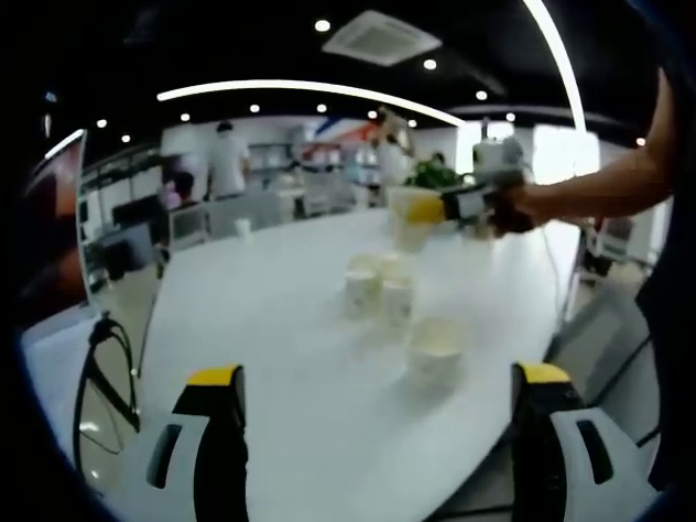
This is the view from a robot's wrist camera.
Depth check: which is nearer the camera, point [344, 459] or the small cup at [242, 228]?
Point [344, 459].

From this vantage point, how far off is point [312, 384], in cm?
Roughly 28.7 centimetres.

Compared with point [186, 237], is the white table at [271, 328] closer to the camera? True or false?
True.

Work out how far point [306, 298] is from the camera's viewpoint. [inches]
Roughly 19.8 inches.

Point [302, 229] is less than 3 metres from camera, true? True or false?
True.

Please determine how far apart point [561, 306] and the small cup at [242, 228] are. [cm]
Roughly 114.0 centimetres.

